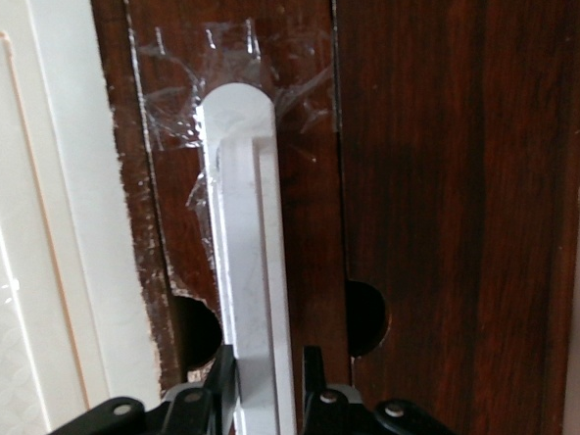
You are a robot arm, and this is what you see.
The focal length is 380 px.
- Need the camera-distance difference: the point at (206, 256) minus the white bar handle located at (242, 230). Report lengths in centimetres.
= 2.6
- What is the distance between the camera and the point at (362, 69)? Report lengths in centimetres.
= 16.4
- Can you tell how far the cream-white panel located at (36, 230) is from the camera? Report lengths in centimetres.
= 17.7
- Need the camera-distance difference: the point at (471, 410) minus the point at (570, 60). Report lengths in centimetres.
= 3.0
- What's the as-the-crow-flies distance from the white bar handle located at (242, 230) to the point at (327, 338)? Report lengths in centimetres.
= 7.6
- Depth to the point at (494, 70), please. Report lengths in centimetres.
= 16.8
